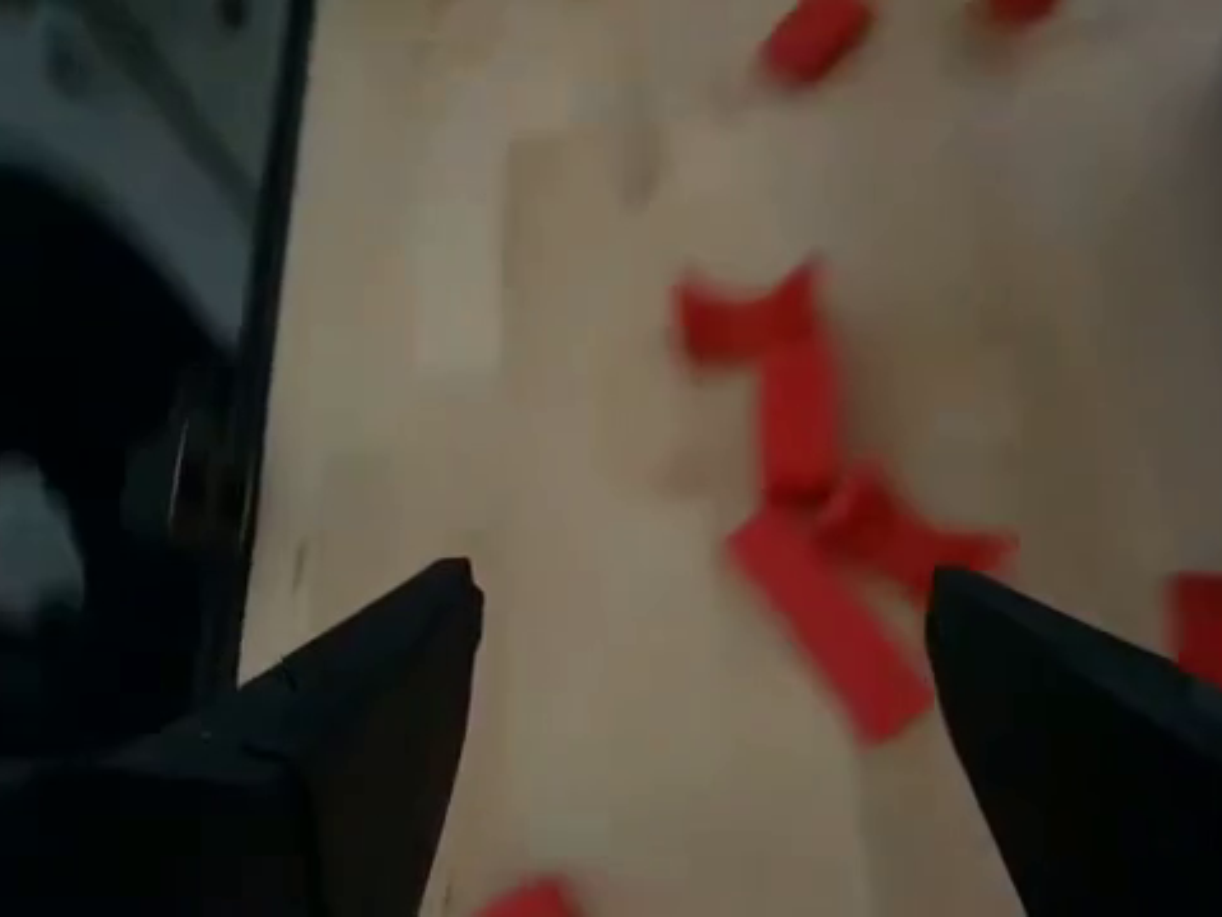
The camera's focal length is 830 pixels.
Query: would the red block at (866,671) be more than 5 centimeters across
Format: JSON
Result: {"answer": false}
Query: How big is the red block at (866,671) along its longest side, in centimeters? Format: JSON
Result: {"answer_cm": 9.1}
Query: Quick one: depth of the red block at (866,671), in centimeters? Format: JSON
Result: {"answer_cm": 29.2}
